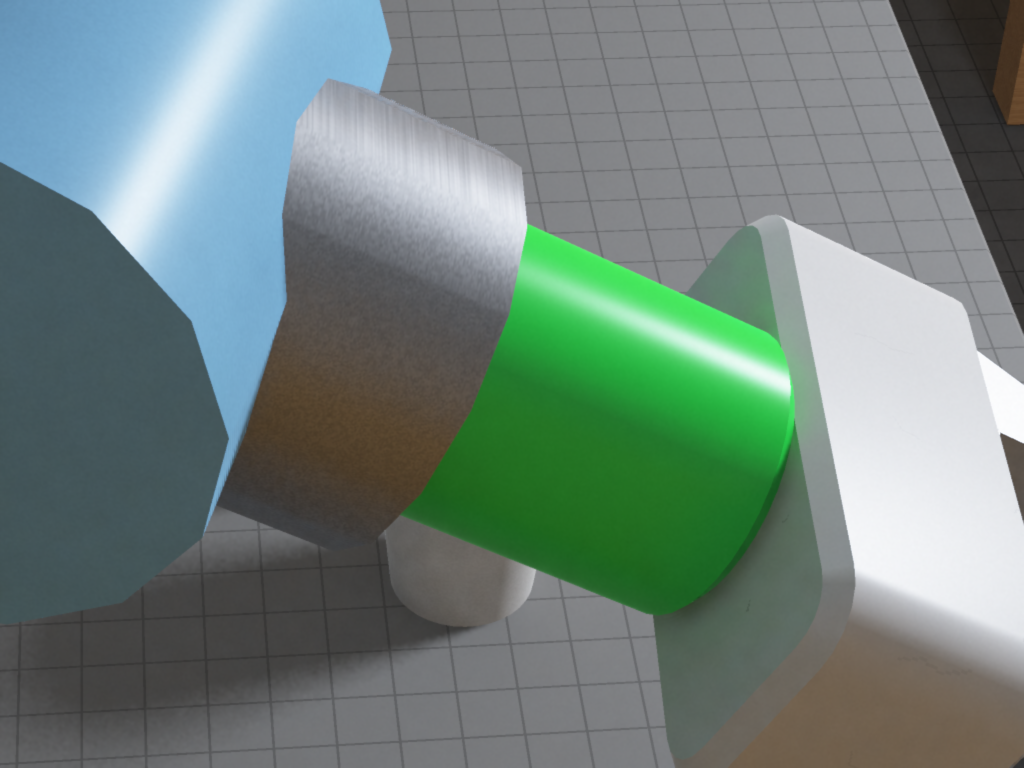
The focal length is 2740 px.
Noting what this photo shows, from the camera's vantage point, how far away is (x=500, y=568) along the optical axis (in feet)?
2.889

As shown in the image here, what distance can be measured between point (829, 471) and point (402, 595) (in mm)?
467

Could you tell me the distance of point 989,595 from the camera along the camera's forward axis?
44.5 centimetres

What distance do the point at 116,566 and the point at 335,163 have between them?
0.069 m

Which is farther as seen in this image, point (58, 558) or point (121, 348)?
point (58, 558)

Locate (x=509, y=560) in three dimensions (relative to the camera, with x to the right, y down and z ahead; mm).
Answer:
(-1, 57, 880)

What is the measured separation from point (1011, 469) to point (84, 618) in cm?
43.8

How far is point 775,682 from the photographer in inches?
17.03

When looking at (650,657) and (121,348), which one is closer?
(121,348)

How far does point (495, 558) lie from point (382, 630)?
4.9cm

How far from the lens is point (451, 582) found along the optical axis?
882 millimetres

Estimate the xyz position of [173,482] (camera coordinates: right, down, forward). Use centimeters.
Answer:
(-4.9, 1.4, 39.2)

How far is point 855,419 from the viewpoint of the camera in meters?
0.461

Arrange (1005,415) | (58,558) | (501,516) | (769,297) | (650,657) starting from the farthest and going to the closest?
(650,657)
(1005,415)
(769,297)
(501,516)
(58,558)

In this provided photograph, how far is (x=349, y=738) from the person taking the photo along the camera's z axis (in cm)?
85.9

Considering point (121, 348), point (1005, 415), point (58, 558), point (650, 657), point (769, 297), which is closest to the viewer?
point (121, 348)

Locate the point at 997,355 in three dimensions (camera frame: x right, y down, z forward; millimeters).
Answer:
(181, -11, 1018)

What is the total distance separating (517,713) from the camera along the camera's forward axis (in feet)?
2.854

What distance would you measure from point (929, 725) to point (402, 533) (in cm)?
45.2

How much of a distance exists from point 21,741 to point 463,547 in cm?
15.1

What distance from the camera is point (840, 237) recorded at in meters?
1.068

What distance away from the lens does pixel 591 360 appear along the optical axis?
43.8 cm
